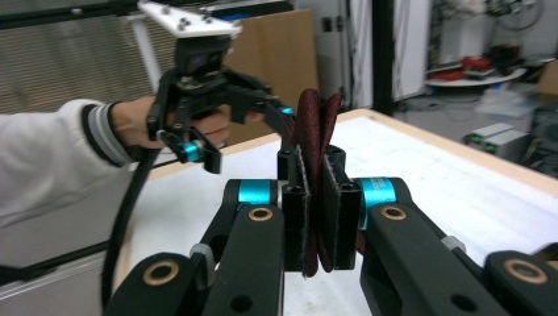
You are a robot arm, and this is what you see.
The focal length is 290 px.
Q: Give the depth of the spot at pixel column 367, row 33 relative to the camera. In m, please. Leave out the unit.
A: 1.34
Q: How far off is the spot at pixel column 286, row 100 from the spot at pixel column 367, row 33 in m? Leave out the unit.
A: 0.80
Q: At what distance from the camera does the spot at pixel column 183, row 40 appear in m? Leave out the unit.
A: 0.25
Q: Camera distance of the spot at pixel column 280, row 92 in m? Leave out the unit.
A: 2.00
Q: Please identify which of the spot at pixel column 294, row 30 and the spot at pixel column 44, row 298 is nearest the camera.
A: spot at pixel column 44, row 298
